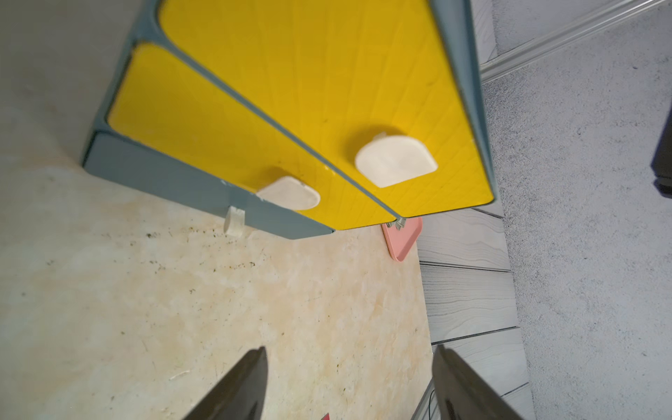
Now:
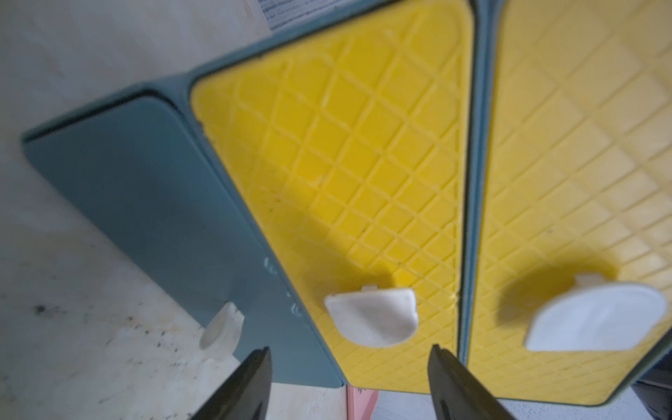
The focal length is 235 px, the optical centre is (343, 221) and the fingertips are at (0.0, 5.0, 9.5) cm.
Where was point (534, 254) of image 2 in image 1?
[333, 134]
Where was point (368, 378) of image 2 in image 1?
[340, 223]
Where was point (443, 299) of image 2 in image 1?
[324, 171]
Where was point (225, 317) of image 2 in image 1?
[230, 214]
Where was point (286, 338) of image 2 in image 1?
[273, 216]
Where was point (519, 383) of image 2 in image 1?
[426, 203]
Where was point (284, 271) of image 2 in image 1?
[233, 184]
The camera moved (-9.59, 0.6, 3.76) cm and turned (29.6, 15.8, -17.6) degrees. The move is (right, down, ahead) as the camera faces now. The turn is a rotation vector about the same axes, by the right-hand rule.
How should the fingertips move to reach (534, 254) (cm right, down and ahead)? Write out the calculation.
Same point in image 1: (333, 134)
Lens distortion: small
With the camera's turn undone = (333, 134) rotated by (-29.6, -15.8, 17.6) degrees = (276, 248)
Shift in x = 276 - 534 = -258 px
Pixels from centre = 276 - 343 = -67 px
Depth = (focal length * move right - pixels from centre * move ahead) / shift = (235 * (-9.59) - (-67) * 3.76) / (-258) = (-2253.65 - (-251.92)) / (-258) = -2001.73 / (-258) = 7.8 cm
Right of the camera = (x - centre x) * depth / focal length = (534 - 343) * 7.8 / 235 = 6.3 cm
Down from the camera = (y - centre y) * depth / focal length = (254 - 221) * 7.8 / 235 = 1.1 cm
Offset = (right, down, depth) - fingertips = (6.3, 1.1, 7.8) - (0.0, 5.0, 9.5) = (6.3, -3.9, -1.7) cm
If I closed now, would that point be between the fingertips? no
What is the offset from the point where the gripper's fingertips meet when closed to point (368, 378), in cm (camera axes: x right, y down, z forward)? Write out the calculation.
Same point in image 1: (340, 223)
Lens distortion: small
With the camera's turn undone = (340, 223) rotated by (-29.6, -15.8, 17.6) degrees = (245, 346)
Shift in x = 245 - 368 = -123 px
Pixels from centre = 245 - 343 = -98 px
Depth = (focal length * move right - pixels from centre * move ahead) / shift = (235 * (-9.59) - (-98) * 3.76) / (-123) = (-2253.65 - (-368.48)) / (-123) = -1885.17 / (-123) = 15.3 cm
Right of the camera: about 1.6 cm
Down from the camera: about 9.5 cm
Offset = (right, down, depth) - fingertips = (1.6, 9.5, 15.3) - (0.0, 5.0, 9.5) = (1.6, 4.5, 5.8) cm
If I closed now, would that point be between the fingertips? no
